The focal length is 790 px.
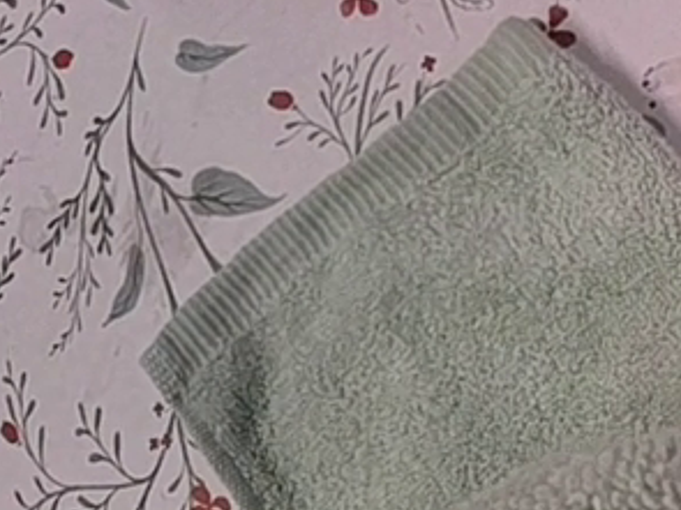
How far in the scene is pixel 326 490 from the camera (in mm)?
185

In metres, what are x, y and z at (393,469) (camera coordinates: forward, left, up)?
(0.175, -0.012, -0.049)

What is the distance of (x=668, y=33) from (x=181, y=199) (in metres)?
0.14

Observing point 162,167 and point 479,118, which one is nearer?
point 479,118

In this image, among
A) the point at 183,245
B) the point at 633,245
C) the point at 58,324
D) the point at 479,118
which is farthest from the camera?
the point at 58,324

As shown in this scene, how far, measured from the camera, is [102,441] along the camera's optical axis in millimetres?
229

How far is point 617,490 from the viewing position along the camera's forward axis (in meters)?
0.08

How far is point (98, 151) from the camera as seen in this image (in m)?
0.25

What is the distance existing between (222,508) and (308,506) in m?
0.03

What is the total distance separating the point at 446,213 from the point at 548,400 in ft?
0.16

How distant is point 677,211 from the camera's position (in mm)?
147

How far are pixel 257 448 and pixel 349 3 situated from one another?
120mm

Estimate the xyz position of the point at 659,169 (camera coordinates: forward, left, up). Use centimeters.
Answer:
(14.9, -6.4, 1.7)

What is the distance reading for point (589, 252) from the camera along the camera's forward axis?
0.16 metres

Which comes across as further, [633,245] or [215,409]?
[215,409]

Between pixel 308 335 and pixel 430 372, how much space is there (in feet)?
0.11

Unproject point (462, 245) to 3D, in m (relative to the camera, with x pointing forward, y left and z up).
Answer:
(0.175, -0.027, 0.002)

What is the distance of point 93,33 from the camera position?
10.09 inches

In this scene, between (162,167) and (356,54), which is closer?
(356,54)

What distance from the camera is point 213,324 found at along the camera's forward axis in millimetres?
198

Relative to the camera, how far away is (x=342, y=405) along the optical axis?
18.6cm

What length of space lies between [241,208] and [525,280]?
8.4cm

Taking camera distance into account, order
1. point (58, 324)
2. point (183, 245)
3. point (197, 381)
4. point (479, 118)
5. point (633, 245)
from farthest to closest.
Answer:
1. point (58, 324)
2. point (183, 245)
3. point (197, 381)
4. point (479, 118)
5. point (633, 245)
